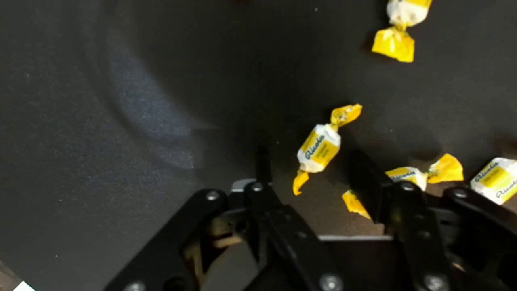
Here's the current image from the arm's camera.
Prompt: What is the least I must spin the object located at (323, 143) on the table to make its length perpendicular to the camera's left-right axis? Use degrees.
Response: 31 deg

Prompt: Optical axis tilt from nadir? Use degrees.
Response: 19 deg

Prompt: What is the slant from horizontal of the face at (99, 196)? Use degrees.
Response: 0 deg

